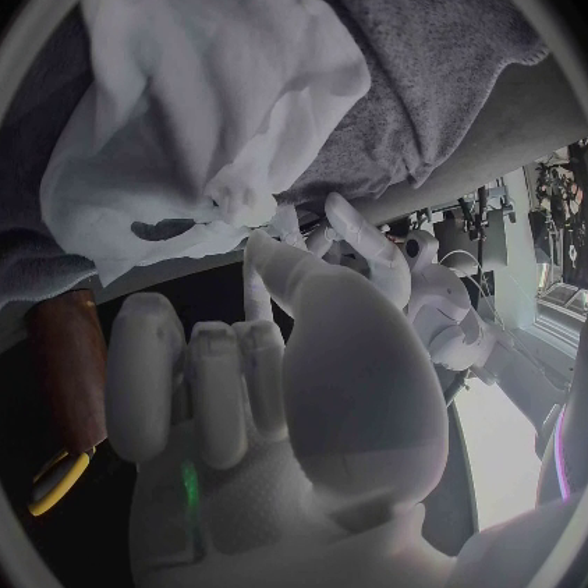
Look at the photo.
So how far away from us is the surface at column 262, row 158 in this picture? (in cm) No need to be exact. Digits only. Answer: 8
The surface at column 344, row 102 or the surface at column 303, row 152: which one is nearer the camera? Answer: surface at column 344, row 102
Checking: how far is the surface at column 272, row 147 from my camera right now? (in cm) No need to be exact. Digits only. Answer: 8
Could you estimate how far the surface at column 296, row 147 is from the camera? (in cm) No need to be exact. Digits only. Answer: 8
